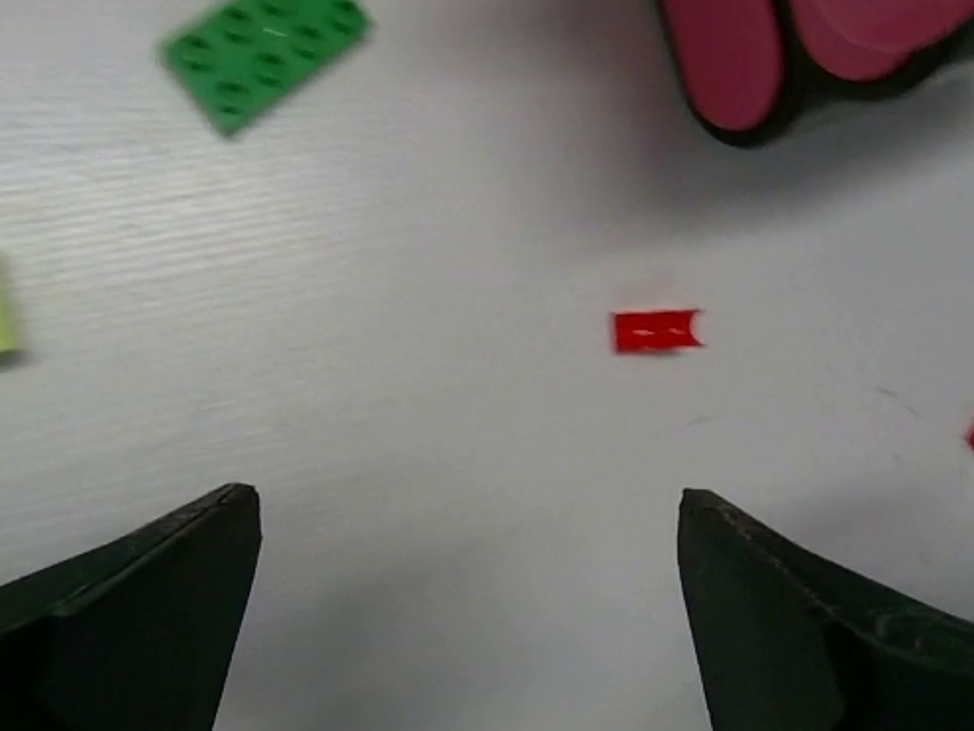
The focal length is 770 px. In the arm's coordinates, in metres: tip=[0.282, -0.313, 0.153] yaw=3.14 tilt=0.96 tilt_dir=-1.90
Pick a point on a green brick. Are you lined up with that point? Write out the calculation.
Green brick: pixel (268, 38)
Spot straight below the gripper: (320, 467)
Error right in the image ≈ -0.020 m
Error up in the image ≈ 0.143 m
Image right, in the arm's axes = (cos(yaw), sin(yaw)) = (cos(3.14), sin(3.14)) = (-1.000, 0.002)
Image up, in the arm's axes = (-sin(yaw), cos(yaw)) = (-0.002, -1.000)
Move = error right × image right + error up × image up = -0.020 × (-1.000, 0.002) + 0.143 × (-0.002, -1.000) = (0.020, -0.143) m
Target = tip + move = (0.282, -0.313) + (0.020, -0.143) = (0.302, -0.456) m
Distance to move = √(0.020² + (-0.143)²) = 0.144 m
Lined up (within 0.02 m)? 0.144 ≥ 0.02, so no
